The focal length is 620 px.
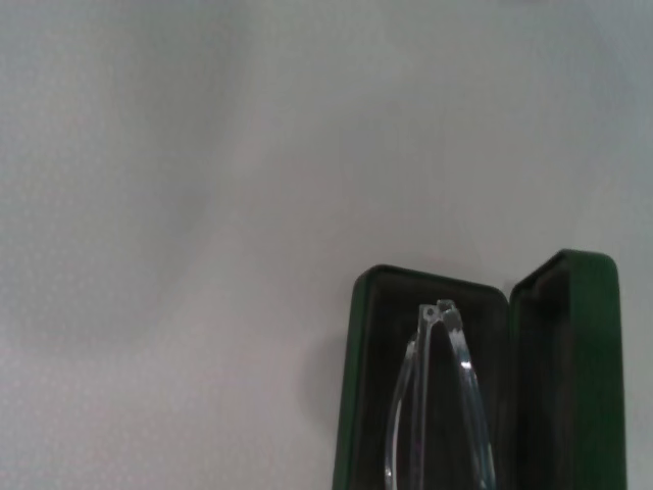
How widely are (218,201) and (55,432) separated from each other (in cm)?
10.0

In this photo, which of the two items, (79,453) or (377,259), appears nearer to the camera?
(79,453)

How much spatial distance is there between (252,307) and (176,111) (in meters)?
0.087

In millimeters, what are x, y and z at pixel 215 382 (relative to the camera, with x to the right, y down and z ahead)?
(-43, 50, 226)

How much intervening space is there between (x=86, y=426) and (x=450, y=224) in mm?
172

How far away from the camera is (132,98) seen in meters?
0.248

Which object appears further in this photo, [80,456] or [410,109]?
[410,109]

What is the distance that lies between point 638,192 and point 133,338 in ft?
0.866

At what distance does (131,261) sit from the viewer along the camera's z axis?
22.8 cm

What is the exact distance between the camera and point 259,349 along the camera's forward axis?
0.235 meters

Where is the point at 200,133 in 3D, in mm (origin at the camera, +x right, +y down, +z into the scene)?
(-55, -46, 254)

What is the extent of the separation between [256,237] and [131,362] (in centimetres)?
6.7

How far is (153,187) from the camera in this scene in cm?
24.0

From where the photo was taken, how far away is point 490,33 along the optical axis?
1.075 feet

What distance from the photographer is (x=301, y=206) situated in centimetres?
26.1

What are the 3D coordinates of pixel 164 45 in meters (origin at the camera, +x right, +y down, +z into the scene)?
(-0.071, -0.085, 0.262)

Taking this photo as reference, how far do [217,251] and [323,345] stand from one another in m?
0.056

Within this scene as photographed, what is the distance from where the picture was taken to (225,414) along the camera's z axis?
8.83 inches

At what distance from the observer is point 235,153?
25.7 centimetres

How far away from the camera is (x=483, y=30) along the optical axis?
32.7 centimetres
